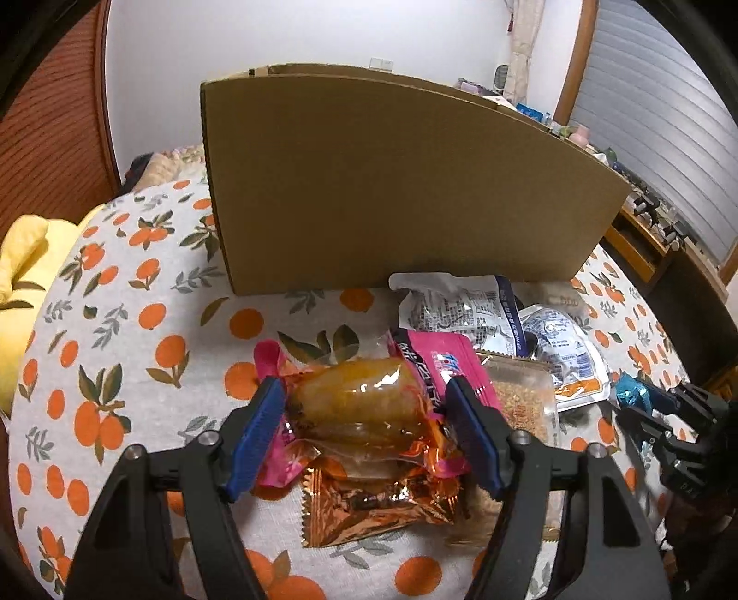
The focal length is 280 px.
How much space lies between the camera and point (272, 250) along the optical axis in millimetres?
138

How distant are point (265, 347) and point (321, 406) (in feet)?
0.14

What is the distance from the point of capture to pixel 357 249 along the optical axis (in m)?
0.15

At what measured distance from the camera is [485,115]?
3.80 inches

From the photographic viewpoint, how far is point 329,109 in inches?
3.44

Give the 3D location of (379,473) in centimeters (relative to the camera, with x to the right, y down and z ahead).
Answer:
(0.5, 6.4, 9.6)

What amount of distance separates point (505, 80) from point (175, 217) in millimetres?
2417

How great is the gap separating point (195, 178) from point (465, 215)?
28.6 cm

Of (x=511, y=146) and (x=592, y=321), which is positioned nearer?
(x=511, y=146)

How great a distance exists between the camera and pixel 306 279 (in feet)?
0.53

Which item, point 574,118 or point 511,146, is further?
point 574,118

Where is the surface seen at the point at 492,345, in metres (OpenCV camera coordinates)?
(0.070, 0.022, 0.146)

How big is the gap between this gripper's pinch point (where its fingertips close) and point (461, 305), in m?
0.07

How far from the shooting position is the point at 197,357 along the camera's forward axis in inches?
5.05

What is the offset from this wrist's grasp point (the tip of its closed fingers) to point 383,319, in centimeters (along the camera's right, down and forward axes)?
(1.0, -2.7, 3.5)

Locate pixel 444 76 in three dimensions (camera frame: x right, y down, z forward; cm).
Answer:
(57.6, -172.2, 154.9)

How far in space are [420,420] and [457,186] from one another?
109 millimetres

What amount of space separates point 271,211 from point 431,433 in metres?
0.12

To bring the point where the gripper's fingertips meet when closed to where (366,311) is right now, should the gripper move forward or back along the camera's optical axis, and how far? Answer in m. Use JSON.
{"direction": "forward", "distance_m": 0.037}

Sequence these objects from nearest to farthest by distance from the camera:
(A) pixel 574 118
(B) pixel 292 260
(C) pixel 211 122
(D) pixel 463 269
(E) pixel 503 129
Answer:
1. (C) pixel 211 122
2. (E) pixel 503 129
3. (B) pixel 292 260
4. (D) pixel 463 269
5. (A) pixel 574 118

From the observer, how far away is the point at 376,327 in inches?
6.33

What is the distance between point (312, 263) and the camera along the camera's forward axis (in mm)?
152

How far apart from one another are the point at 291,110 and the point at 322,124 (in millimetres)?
14

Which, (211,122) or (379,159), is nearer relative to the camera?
(211,122)

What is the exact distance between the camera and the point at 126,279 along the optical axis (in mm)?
150

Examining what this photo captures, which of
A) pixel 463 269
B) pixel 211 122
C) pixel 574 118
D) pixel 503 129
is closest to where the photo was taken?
pixel 211 122

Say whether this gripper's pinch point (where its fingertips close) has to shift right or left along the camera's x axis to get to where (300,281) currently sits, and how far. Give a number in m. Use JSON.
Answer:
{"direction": "left", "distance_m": 0.038}
